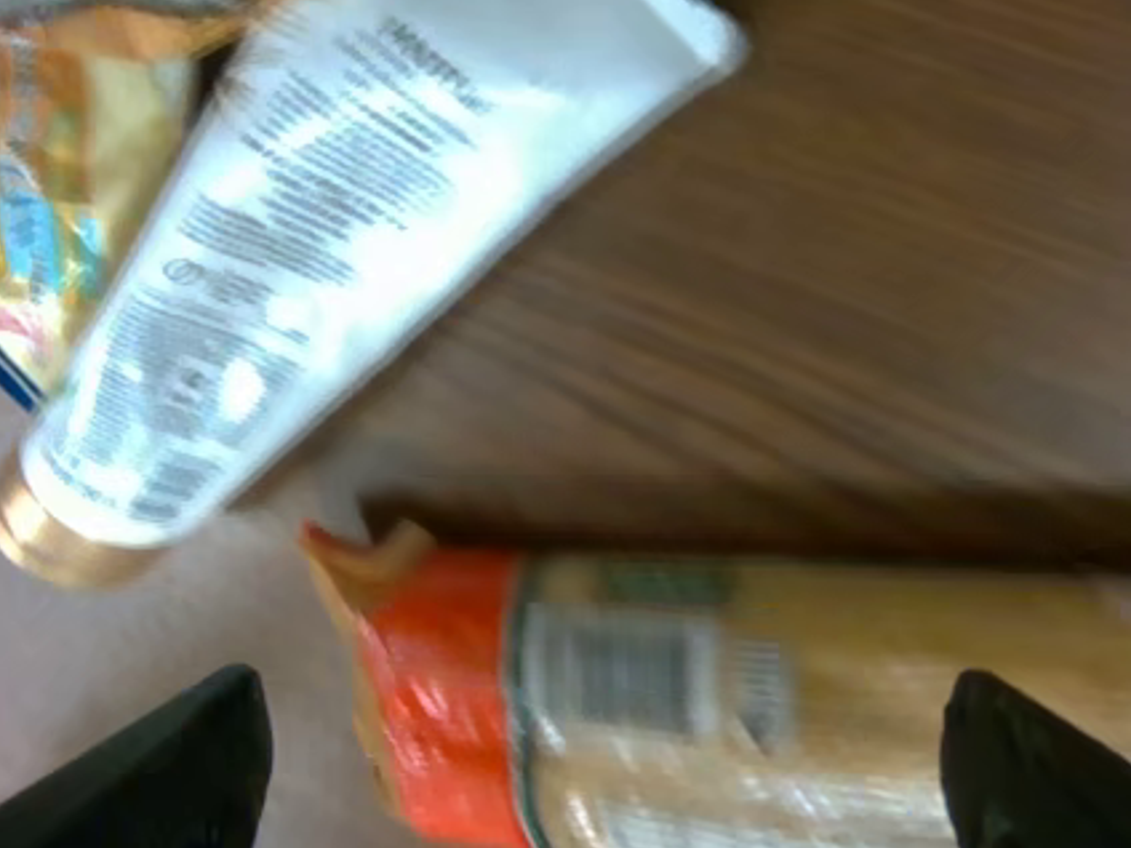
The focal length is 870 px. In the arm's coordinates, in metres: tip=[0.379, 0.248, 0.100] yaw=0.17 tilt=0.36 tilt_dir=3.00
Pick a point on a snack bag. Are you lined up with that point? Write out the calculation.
Snack bag: pixel (641, 716)
Where the gripper would land: (769, 413)
Error right in the image ≈ -0.016 m
Error up in the image ≈ -0.056 m
Image right, in the arm's axes = (cos(yaw), sin(yaw)) = (cos(0.17), sin(0.17)) = (0.986, 0.169)
Image up, in the arm's axes = (-sin(yaw), cos(yaw)) = (-0.169, 0.986)
Move = error right × image right + error up × image up = -0.016 × (0.986, 0.169) + (-0.056) × (-0.169, 0.986) = (-0.006, -0.058) m
New position = tip + move = (0.379, 0.248) + (-0.006, -0.058) = (0.373, 0.190) m
Length of the move = √((-0.006)² + (-0.058)²) = 0.058 m
Lined up (within 0.02 m)? 0.058 ≥ 0.02, so no
